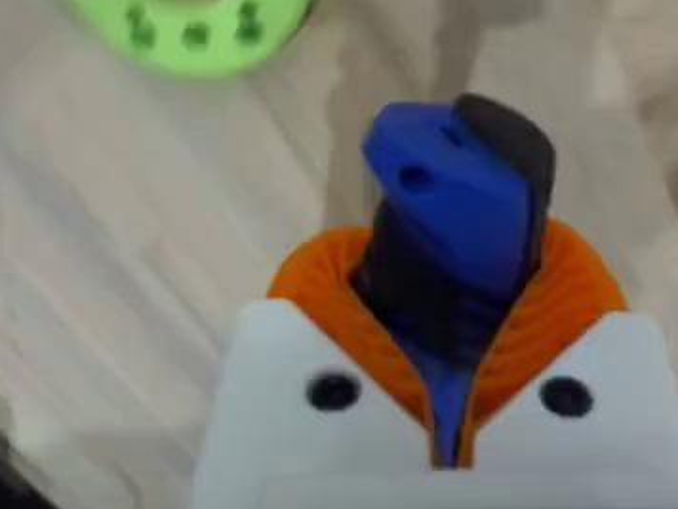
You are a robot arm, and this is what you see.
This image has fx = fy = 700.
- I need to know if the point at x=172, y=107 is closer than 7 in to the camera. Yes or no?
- No
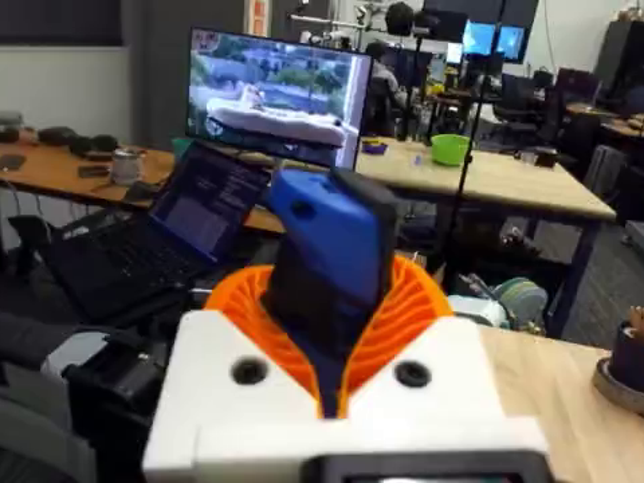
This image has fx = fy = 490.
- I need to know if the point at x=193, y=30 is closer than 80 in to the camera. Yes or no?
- Yes
